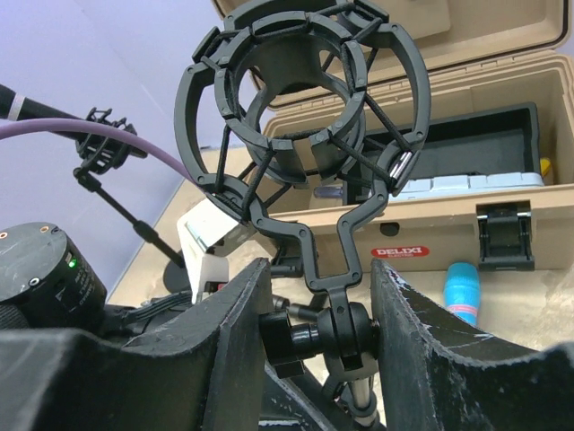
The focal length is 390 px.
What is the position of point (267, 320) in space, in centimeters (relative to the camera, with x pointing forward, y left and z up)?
(10.5, 0.5, -2.8)

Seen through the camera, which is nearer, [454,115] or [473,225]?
[473,225]

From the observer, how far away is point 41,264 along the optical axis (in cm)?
21.4

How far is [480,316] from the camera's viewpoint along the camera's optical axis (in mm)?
473

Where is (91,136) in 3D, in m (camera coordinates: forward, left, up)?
(0.560, 0.266, 0.109)

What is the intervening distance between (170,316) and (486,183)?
1.155 ft

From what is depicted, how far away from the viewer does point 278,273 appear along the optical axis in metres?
0.490

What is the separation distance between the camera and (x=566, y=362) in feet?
0.102

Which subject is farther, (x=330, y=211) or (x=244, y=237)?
(x=330, y=211)

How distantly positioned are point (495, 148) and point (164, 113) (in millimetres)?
814

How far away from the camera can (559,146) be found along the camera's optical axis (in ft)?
1.544

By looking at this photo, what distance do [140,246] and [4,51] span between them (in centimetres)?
46.2

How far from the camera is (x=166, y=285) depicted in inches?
30.36

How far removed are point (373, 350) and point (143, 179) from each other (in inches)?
39.13

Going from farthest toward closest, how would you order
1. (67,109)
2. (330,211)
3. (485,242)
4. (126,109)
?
(126,109), (67,109), (330,211), (485,242)

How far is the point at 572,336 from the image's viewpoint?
41.1cm

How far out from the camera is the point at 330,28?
14.1cm

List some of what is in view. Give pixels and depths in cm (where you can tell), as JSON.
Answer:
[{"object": "ring cage", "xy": [307, 235]}, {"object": "blue mic", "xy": [462, 293], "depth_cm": 46.1}]
